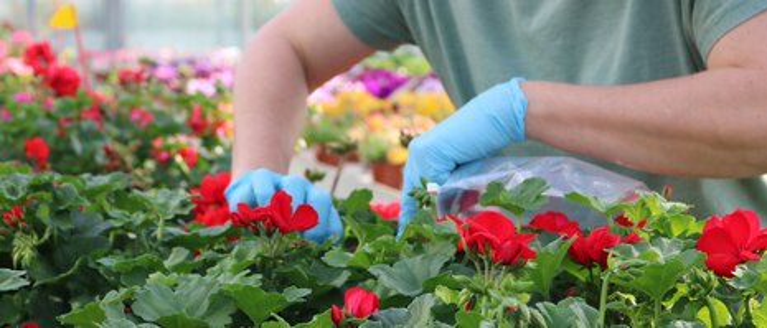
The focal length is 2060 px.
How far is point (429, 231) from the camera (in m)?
1.857
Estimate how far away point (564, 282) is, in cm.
188.1
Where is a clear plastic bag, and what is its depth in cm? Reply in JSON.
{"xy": [541, 168], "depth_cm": 213.9}
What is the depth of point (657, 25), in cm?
220.8
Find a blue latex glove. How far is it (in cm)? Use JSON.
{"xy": [464, 139], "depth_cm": 218.2}
